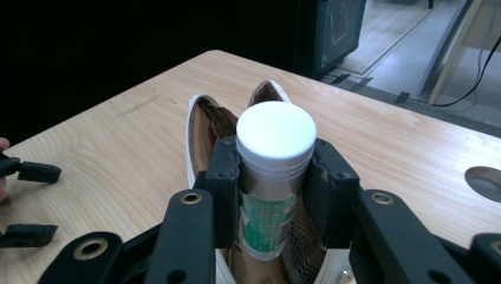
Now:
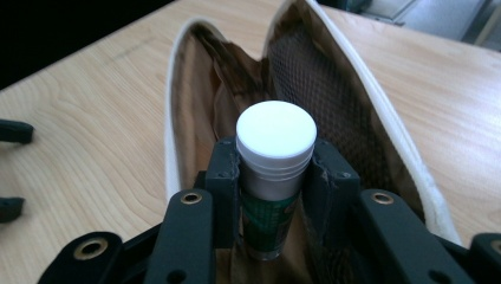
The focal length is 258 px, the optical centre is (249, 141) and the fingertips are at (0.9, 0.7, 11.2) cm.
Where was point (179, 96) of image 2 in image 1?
[193, 148]
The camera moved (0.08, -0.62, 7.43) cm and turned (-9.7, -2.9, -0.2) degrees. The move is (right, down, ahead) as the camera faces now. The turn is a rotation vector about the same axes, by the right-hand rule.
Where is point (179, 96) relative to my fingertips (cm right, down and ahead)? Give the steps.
Match in image 1: (193, 148)
Lens distortion: small
With the camera's turn undone = (193, 148) rotated by (9.7, 2.9, 0.2) degrees = (206, 104)
Shift in x = 206 - 179 = 27 px
Pixels from centre = 206 - 249 = -43 px
Depth = (focal length * move right - pixels from centre * move ahead) / shift = (258 * 0.08 - (-43) * 7.43) / 27 = (20.64 - (-319.49)) / 27 = 340.13 / 27 = 12.6 cm
Right of the camera = (x - centre x) * depth / focal length = (179 - 249) * 12.6 / 258 = -3.4 cm
Down from the camera = (y - centre y) * depth / focal length = (96 - 141) * 12.6 / 258 = -2.2 cm
Offset = (right, down, depth) - fingertips = (-3.4, -2.2, 12.6) - (0.9, 0.7, 11.2) = (-4.3, -2.9, 1.4) cm
If I closed now, would that point be between the fingertips? no
